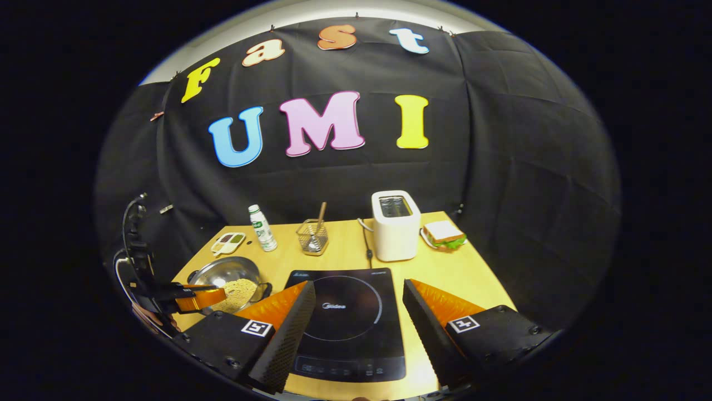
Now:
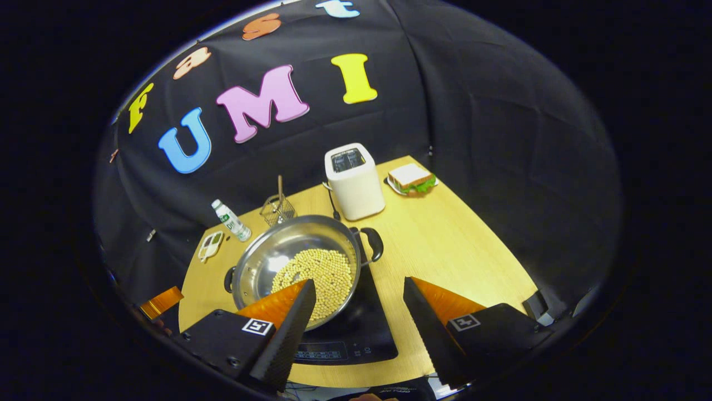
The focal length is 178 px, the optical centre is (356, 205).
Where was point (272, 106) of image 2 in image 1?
[331, 130]
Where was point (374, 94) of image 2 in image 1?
[425, 143]
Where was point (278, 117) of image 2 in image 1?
[333, 143]
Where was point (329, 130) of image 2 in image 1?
[376, 168]
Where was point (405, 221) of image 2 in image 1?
[430, 270]
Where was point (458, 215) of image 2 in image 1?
[477, 271]
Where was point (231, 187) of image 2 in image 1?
[267, 195]
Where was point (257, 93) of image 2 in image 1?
[320, 113]
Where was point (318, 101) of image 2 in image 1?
[373, 138]
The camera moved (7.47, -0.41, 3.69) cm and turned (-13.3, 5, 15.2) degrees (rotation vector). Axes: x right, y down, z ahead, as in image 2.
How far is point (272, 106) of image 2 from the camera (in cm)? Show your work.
Match in image 1: (331, 130)
Lens distortion: too large to triangulate
Depth ≈ 57.6 cm
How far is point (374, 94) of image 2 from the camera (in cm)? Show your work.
Match in image 1: (425, 143)
Lens distortion: too large to triangulate
Depth ≈ 66.8 cm
